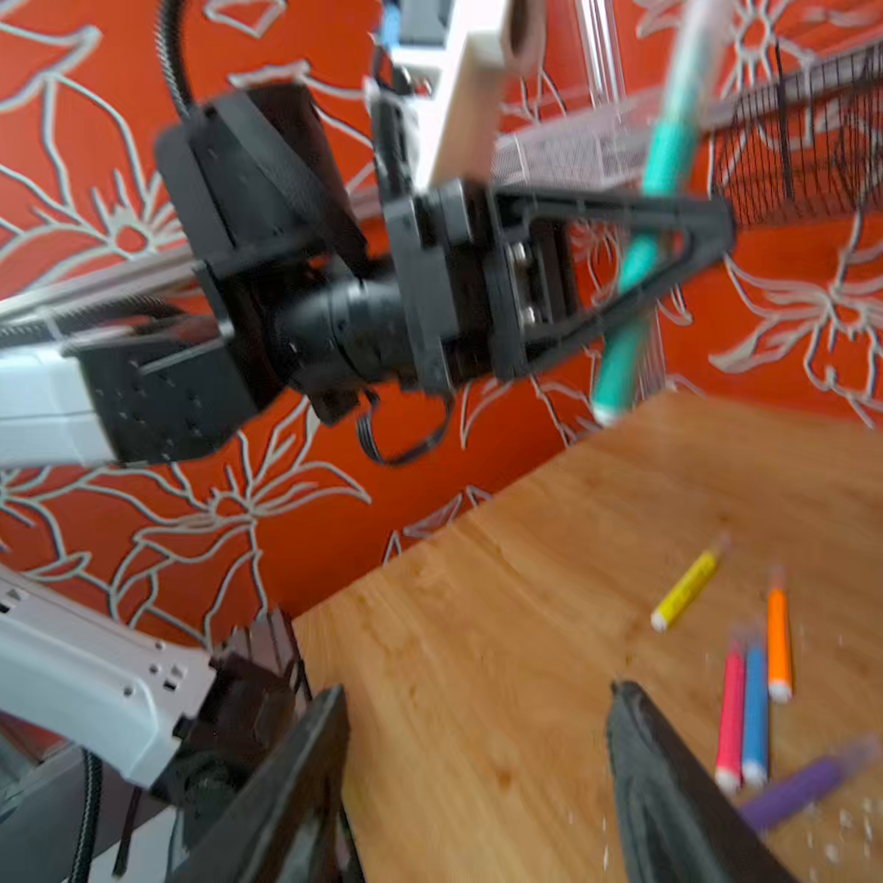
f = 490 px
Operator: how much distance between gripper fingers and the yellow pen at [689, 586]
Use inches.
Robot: 17.6 inches
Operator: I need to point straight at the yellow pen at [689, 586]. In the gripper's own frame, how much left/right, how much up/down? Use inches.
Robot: right: 8.2 inches; down: 10.2 inches
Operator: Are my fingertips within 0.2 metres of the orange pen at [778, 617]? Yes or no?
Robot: no
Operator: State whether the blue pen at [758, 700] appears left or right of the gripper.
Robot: right
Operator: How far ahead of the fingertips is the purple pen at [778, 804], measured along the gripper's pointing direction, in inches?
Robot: 4.5 inches
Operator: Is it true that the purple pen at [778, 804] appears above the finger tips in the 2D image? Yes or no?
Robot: no
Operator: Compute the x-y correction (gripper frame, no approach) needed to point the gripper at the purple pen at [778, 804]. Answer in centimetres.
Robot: right: 19.2 centimetres; down: 25.4 centimetres
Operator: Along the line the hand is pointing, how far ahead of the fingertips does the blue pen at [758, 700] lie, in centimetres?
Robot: 17.9 centimetres
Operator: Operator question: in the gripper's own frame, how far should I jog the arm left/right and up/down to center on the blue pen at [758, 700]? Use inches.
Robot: right: 8.3 inches; down: 9.8 inches
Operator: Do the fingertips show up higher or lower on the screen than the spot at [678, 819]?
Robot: higher
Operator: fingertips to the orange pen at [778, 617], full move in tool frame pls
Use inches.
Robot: right: 10.2 inches; down: 9.4 inches; forward: 9.6 inches
